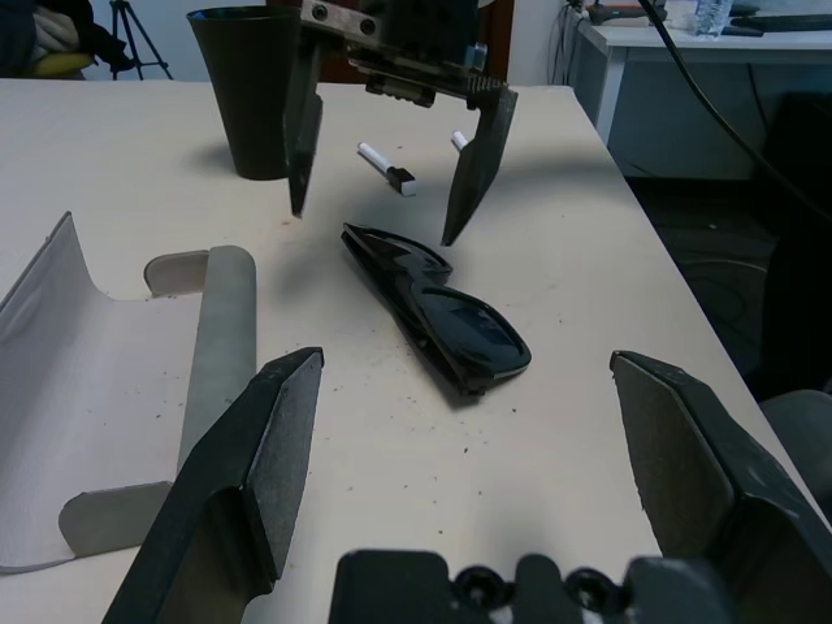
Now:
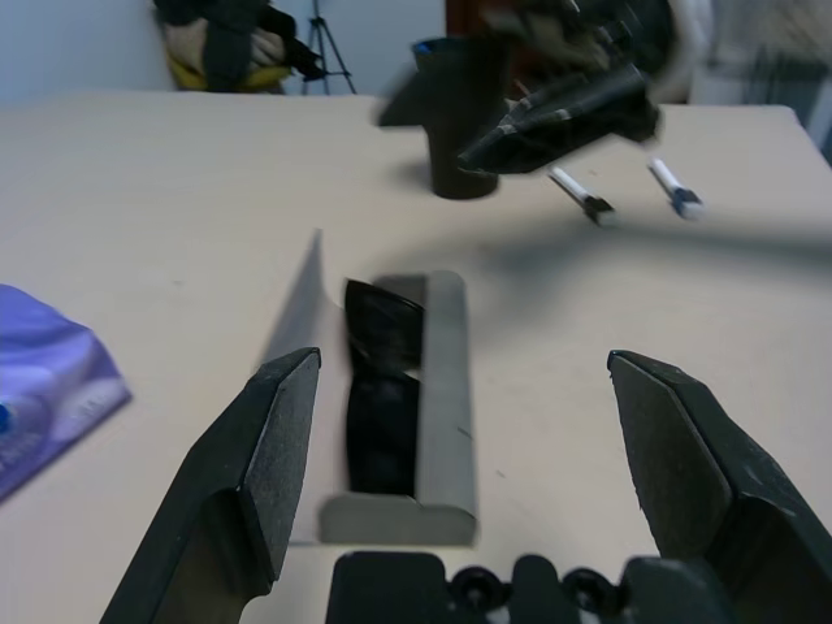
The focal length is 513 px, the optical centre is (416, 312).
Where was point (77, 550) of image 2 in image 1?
out of view
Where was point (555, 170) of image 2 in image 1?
[362, 145]
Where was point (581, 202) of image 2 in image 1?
[385, 173]
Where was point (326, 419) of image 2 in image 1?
[91, 417]
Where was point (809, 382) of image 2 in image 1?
[574, 315]
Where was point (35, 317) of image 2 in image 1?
out of view
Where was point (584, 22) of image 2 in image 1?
out of view
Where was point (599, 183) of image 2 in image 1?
[405, 156]
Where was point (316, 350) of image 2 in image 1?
on the gripper
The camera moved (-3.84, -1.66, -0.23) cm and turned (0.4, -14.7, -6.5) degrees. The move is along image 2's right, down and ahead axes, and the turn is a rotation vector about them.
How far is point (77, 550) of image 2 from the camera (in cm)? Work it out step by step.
Match in image 1: out of view, so can't triangulate
Depth ≈ 19.0 cm
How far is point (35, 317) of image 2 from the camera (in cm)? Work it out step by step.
Match in image 1: out of view, so can't triangulate
Depth ≈ 21.9 cm
